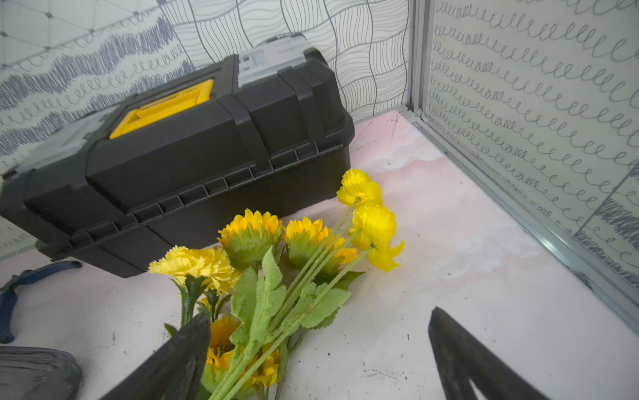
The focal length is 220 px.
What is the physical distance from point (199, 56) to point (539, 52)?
462mm

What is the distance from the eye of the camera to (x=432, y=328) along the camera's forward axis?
94 millimetres

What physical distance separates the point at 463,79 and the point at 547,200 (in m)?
0.207

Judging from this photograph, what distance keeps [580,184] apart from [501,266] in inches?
5.21

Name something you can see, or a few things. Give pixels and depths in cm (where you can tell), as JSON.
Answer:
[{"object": "blooms", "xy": [273, 240]}, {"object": "black toolbox", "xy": [193, 149], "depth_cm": 24.6}]

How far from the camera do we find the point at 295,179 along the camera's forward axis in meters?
0.300

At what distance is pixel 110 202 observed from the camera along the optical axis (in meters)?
0.252

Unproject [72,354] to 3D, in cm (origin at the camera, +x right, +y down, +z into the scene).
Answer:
(-32.2, 19.5, 29.5)

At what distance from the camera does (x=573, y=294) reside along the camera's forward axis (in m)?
0.204

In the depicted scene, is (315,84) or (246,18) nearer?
(315,84)

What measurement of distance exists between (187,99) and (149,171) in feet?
0.303

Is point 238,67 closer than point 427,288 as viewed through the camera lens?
No

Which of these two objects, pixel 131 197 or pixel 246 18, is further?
pixel 246 18

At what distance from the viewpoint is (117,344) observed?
0.288 m

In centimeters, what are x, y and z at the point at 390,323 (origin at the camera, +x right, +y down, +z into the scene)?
(7.5, 12.0, 22.6)

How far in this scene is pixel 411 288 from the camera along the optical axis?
9.52 inches

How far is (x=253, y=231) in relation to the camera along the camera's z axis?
261mm

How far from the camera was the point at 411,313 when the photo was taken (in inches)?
8.92
